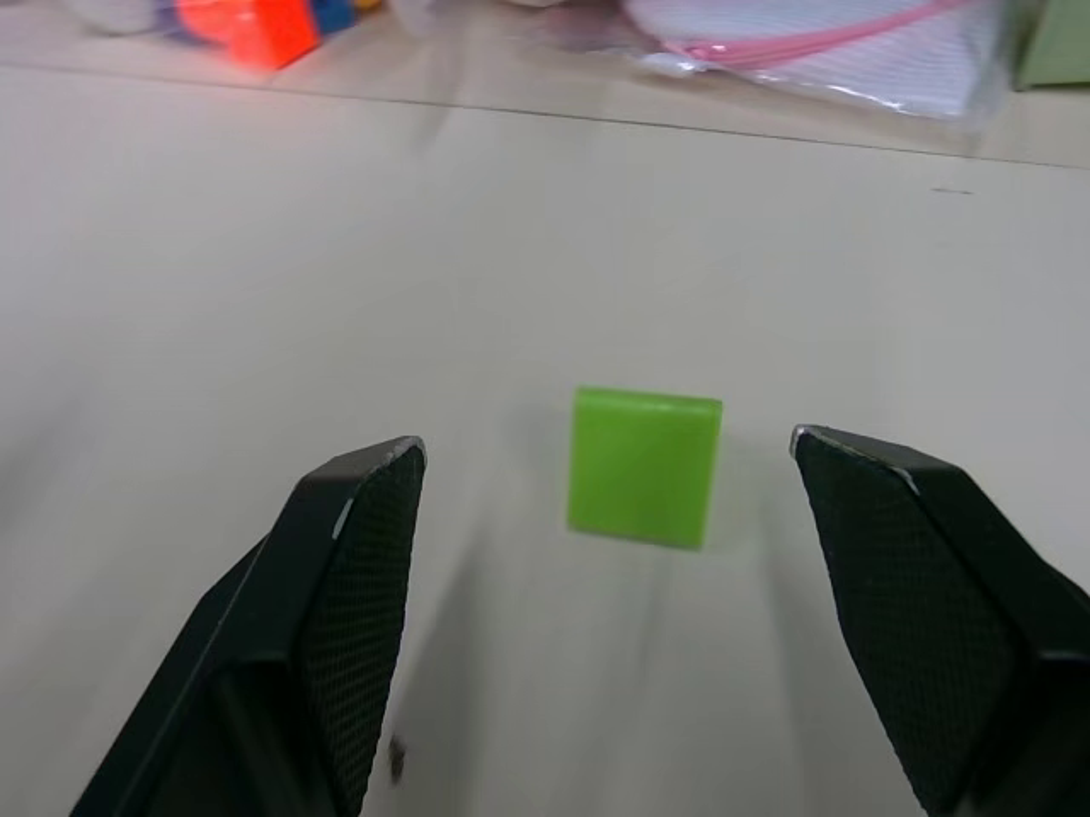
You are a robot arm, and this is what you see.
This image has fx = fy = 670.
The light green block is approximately 0.028 metres in width.
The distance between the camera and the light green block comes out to 0.134 metres.
